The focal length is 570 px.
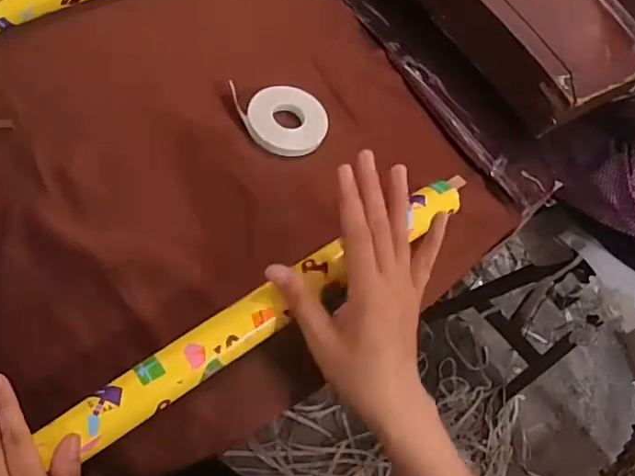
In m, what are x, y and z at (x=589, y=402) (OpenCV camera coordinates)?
(0.745, 0.414, 1.355)

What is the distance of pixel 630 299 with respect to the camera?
0.841 meters

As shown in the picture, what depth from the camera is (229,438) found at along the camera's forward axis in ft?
1.173

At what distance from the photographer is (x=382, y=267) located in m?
0.345

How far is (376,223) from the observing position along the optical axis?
346 mm

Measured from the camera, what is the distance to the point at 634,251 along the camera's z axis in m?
0.887

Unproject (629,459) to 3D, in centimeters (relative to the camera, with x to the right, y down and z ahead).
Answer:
(54.0, 34.9, 79.9)

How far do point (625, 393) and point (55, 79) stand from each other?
1.600 meters

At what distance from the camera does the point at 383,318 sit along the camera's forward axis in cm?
33.6

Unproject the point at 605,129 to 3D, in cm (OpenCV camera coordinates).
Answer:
(50.1, -20.8, 89.0)

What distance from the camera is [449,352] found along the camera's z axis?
4.239ft

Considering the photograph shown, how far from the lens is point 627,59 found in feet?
1.833

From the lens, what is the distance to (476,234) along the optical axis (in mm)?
479
